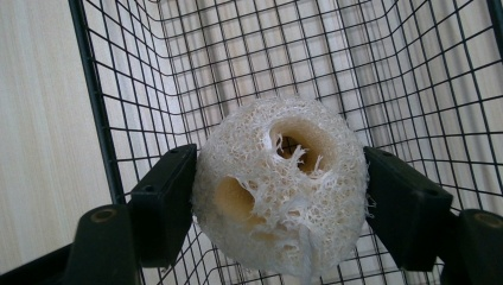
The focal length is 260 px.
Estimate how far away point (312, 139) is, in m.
0.083
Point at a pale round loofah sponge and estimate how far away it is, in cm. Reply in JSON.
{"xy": [280, 183], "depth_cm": 7.7}
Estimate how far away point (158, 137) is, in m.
0.175
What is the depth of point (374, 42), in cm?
16.3
